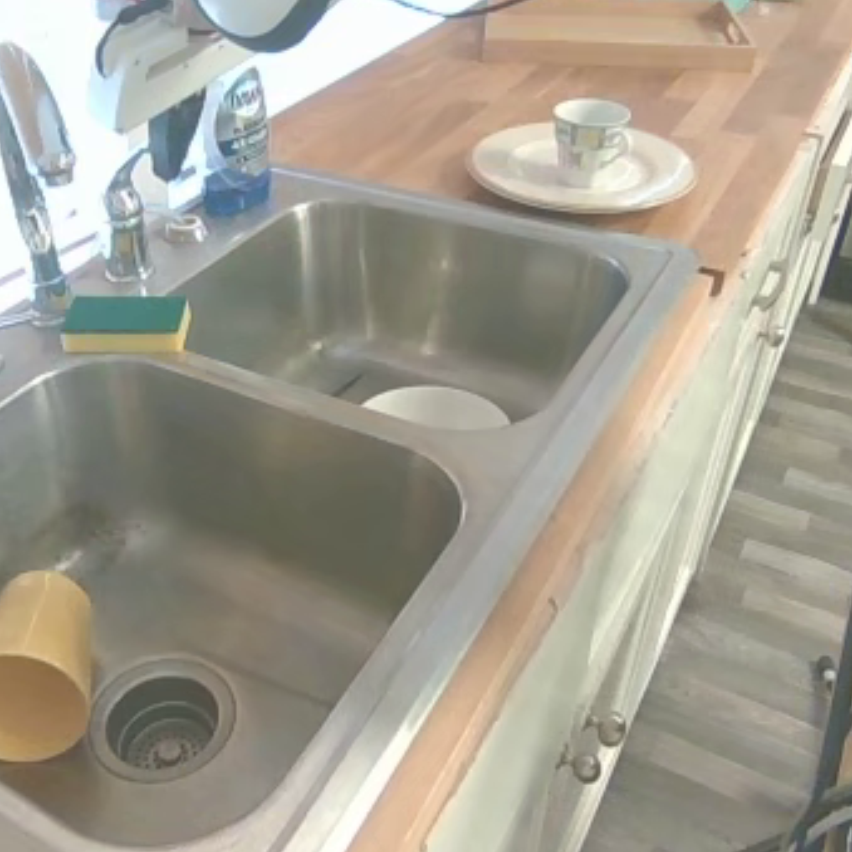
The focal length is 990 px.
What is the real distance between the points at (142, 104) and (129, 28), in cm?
6.1
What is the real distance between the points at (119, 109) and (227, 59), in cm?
13.1
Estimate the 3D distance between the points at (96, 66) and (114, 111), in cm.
3.4
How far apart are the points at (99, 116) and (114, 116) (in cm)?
1.6
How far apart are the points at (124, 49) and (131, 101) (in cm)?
4.3
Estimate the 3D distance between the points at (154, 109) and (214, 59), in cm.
7.4
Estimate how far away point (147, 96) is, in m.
0.754
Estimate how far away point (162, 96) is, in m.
0.771
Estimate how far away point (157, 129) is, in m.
0.840
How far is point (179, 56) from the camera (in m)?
0.764
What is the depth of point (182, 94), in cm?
79.4
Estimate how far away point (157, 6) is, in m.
0.720
